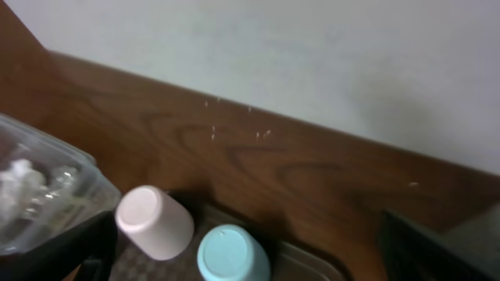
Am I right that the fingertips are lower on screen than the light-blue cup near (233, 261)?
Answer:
No.
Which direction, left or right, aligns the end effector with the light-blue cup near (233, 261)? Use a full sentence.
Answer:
To bring the tool in line with the light-blue cup near (233, 261), nudge it left.
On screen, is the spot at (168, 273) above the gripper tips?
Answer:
No.
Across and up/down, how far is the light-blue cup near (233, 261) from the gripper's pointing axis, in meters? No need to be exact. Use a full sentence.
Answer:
To line the gripper up with the light-blue cup near (233, 261) in its own frame, it should move 0.01 meters to the left and 0.13 meters down.
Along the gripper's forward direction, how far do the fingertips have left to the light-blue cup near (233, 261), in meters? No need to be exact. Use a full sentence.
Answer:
Measured along the approach axis, the fingertips are short of the light-blue cup near (233, 261) by 0.10 meters.
